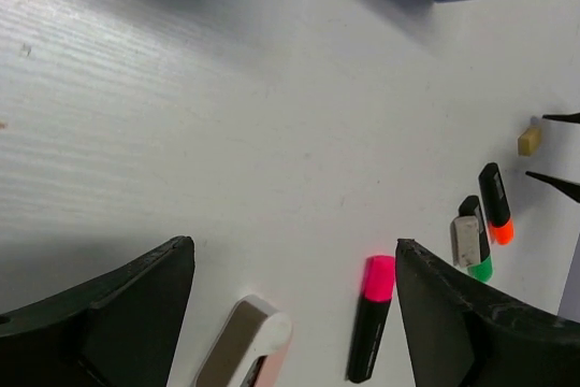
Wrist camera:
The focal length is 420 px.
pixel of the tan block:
(530, 141)
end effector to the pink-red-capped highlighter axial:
2.2 inches.
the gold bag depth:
Not visible.
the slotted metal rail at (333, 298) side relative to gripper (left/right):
Slotted metal rail not visible.
